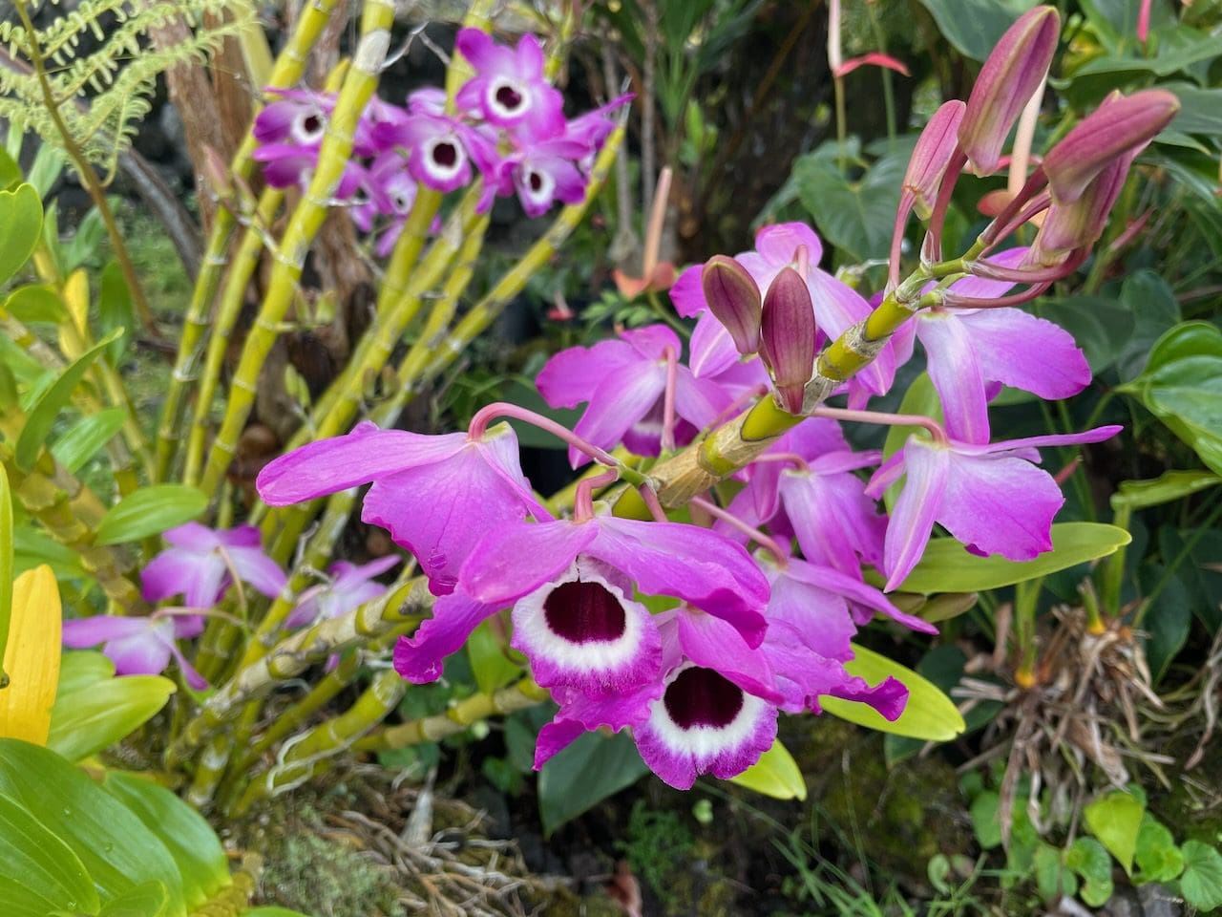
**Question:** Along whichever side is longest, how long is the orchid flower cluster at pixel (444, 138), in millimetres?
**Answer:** close to 146 mm

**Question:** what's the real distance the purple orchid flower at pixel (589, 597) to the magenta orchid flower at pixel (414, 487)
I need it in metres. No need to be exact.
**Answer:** The distance is about 0.04 m.

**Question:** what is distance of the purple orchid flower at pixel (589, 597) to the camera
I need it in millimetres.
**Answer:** 195 mm from the camera.

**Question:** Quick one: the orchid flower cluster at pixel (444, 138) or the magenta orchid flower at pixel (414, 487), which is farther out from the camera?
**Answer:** It's the orchid flower cluster.

